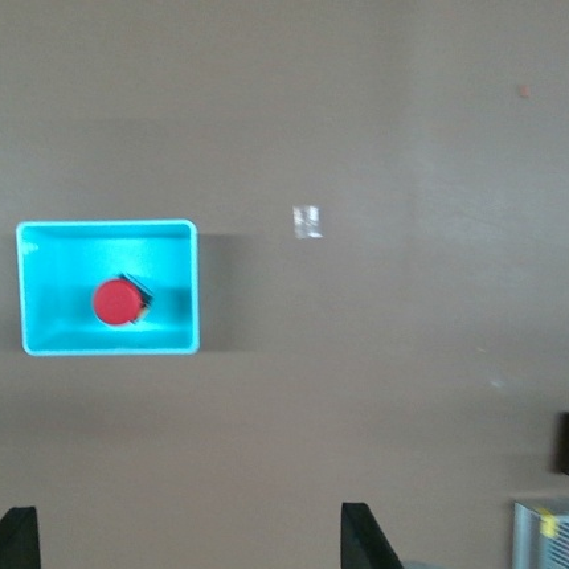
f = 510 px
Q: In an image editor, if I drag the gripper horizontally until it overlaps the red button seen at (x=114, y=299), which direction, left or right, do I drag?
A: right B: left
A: B
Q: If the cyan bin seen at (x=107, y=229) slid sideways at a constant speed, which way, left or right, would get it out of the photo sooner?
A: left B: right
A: A
